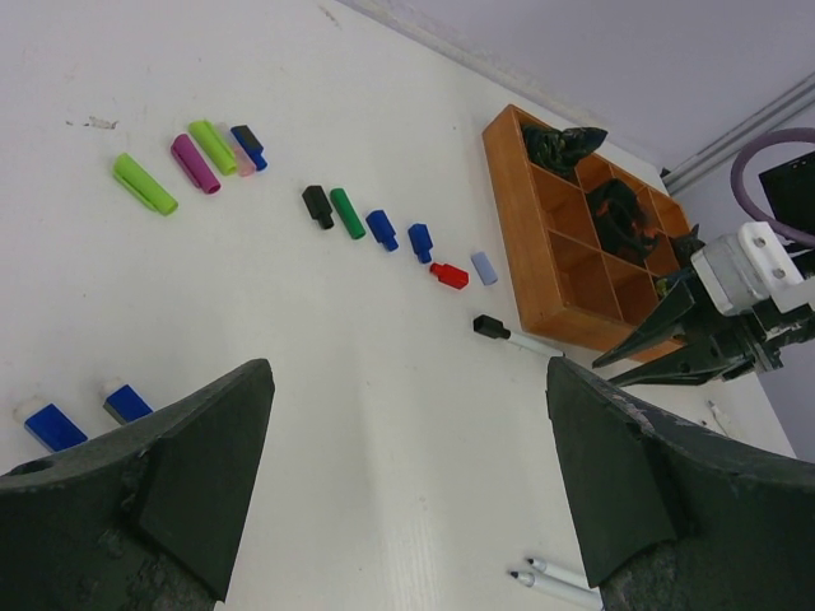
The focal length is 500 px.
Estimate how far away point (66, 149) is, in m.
0.284
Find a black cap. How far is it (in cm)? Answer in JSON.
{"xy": [490, 327], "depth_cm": 41.2}
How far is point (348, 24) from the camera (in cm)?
51.7
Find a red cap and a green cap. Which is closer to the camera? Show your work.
Red cap: at (448, 274), depth ≈ 41.4 cm
Green cap: at (129, 172), depth ≈ 29.0 cm
Compare the depths: 29.0 < 41.4
Closer: green cap
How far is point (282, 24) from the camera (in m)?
0.454
